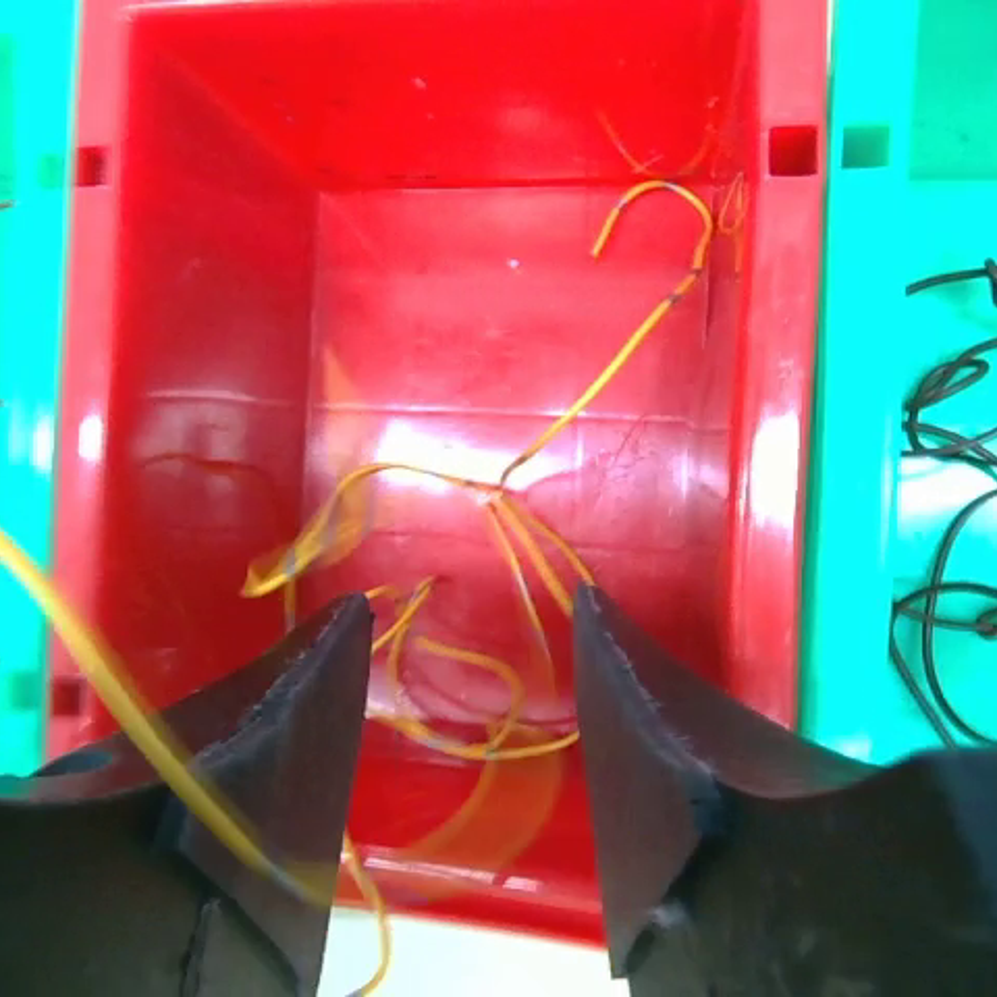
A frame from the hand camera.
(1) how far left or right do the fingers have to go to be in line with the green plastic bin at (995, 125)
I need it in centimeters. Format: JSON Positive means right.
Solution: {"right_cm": 10.1}
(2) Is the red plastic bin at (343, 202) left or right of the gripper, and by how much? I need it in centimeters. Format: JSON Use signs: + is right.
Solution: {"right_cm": -3.3}
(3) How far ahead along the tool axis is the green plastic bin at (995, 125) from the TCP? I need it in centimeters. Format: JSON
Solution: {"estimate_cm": 7.5}
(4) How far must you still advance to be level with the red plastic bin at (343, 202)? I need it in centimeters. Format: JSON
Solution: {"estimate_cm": 10.9}
